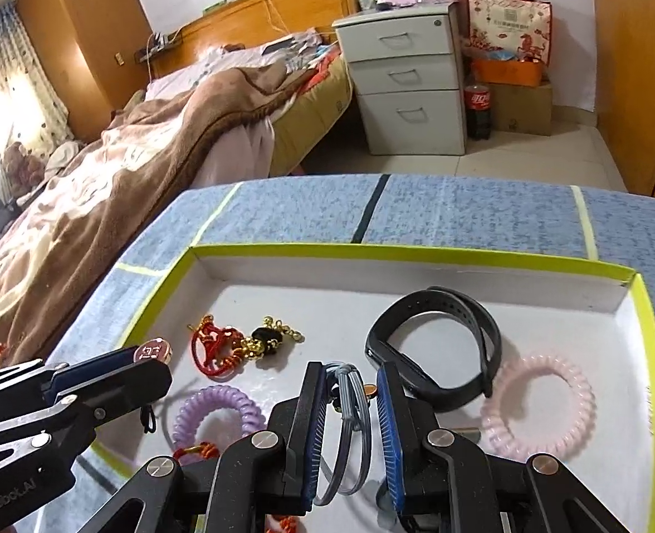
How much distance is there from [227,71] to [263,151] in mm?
405

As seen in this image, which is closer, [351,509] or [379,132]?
[351,509]

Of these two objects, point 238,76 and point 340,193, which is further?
point 238,76

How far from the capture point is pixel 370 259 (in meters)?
0.180

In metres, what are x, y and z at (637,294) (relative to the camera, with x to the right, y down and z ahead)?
(0.146, 0.010, 0.112)

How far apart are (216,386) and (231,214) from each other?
0.178m

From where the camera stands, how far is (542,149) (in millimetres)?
1102

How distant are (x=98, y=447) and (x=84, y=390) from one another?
7.2 centimetres

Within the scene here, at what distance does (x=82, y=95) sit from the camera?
5.340 feet

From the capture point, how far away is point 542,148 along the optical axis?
1109 millimetres

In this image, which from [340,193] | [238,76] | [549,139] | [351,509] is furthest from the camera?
[549,139]

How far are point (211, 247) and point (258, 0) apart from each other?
5.681 feet

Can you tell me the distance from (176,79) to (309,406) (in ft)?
6.545

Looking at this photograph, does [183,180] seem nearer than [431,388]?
No

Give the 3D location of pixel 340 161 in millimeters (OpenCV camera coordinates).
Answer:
(50, -432, 1372)

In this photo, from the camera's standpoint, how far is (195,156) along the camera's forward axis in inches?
24.96

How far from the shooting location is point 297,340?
186 millimetres

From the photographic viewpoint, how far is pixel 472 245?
19.4cm

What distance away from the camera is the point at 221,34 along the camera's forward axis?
1.512 metres

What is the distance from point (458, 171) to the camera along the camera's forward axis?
1.133 meters

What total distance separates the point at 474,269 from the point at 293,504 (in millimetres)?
135

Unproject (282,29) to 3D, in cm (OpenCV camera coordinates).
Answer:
(-23.5, -115.7, 137.3)

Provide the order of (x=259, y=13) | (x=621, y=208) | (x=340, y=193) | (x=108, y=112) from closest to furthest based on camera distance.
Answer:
1. (x=621, y=208)
2. (x=340, y=193)
3. (x=259, y=13)
4. (x=108, y=112)
